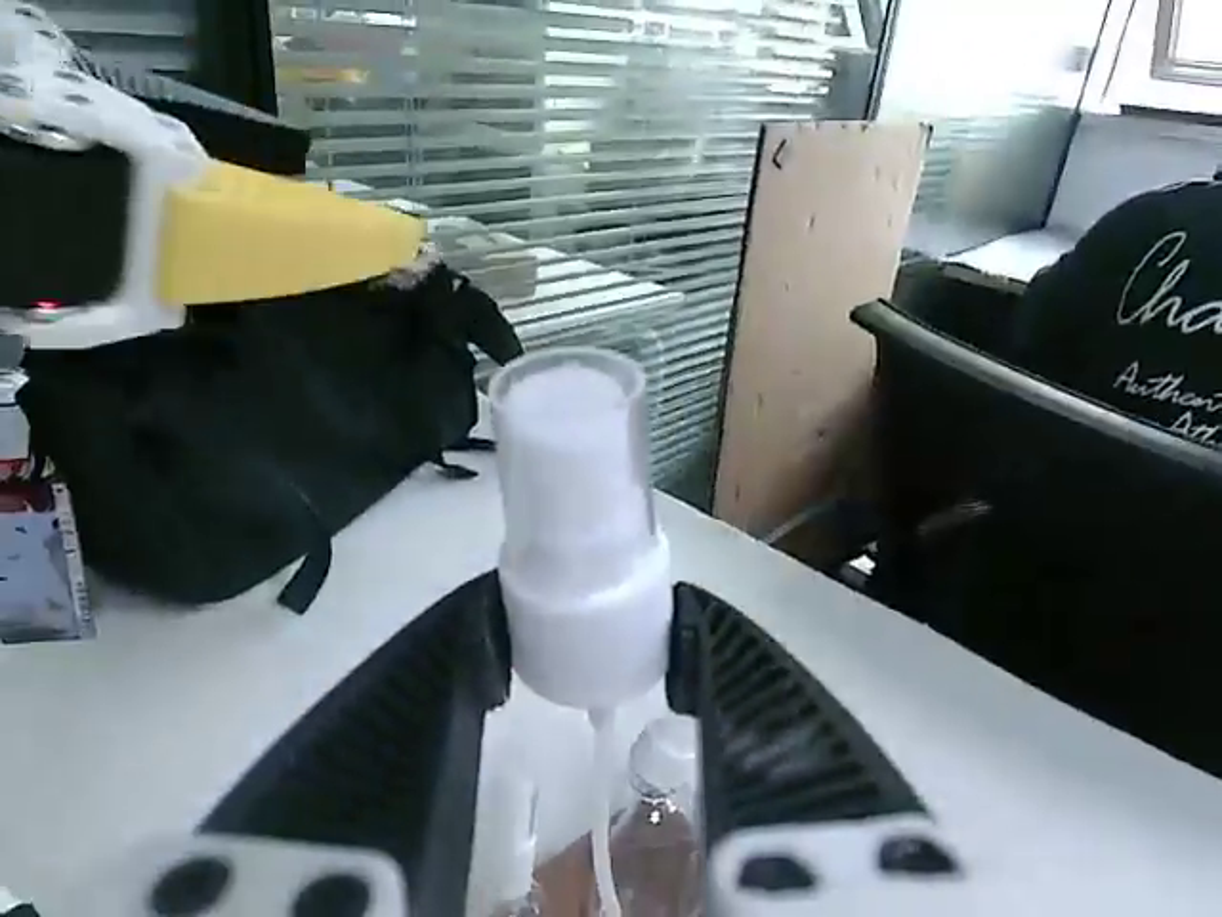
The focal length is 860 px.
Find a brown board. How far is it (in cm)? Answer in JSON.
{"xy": [821, 306], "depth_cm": 123.2}
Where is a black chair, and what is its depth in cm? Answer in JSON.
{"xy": [1014, 537], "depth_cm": 60.9}
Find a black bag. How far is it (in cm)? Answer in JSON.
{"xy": [230, 440], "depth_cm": 54.4}
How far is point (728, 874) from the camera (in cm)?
7.5
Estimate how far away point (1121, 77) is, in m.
1.70
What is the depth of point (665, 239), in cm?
104.0
